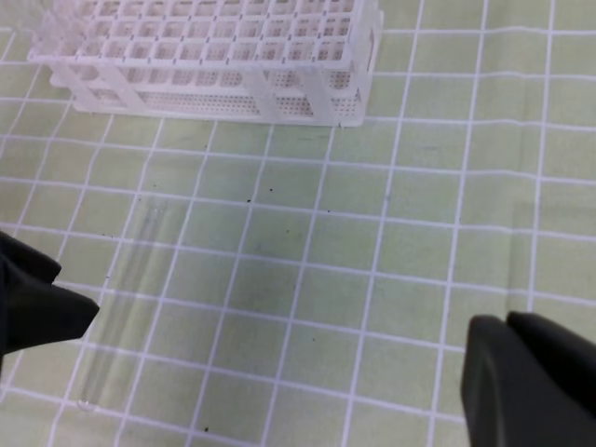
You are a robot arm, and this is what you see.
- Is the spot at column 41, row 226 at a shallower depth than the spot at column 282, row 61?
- No
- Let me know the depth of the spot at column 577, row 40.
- 39.8 cm
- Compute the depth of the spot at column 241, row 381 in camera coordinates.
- 36.3 cm
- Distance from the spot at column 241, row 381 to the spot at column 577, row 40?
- 32.8 cm
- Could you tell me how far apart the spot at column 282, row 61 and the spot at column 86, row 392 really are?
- 25.6 cm
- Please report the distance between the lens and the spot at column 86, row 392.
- 38.5 cm
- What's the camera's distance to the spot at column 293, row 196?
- 40.5 cm
